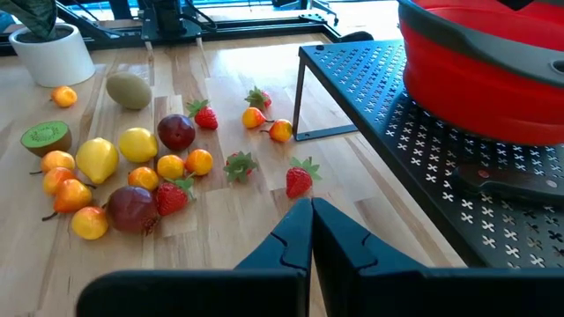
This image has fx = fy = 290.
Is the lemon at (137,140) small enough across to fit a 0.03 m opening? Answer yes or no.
no
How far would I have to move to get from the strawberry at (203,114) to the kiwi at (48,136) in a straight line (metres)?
0.188 m
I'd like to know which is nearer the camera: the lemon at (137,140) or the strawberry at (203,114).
the lemon
